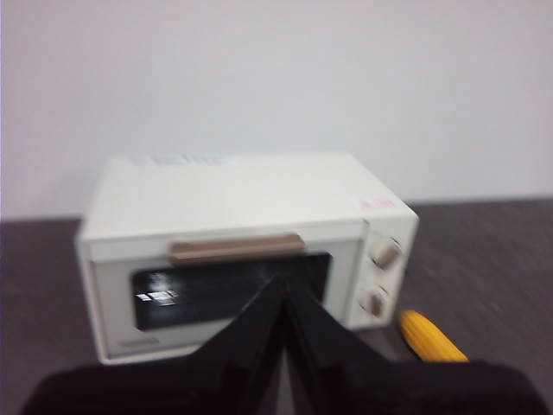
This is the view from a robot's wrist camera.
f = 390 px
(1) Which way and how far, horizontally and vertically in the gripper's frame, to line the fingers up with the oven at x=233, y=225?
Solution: It's 5.1 centimetres left and 8.5 centimetres down.
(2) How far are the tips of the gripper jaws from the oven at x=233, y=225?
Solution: 28.0 centimetres from the fingertips.
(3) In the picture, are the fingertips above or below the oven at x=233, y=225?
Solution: In the picture, the fingertips are below the oven at x=233, y=225.
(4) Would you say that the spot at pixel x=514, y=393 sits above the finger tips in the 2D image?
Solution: No.
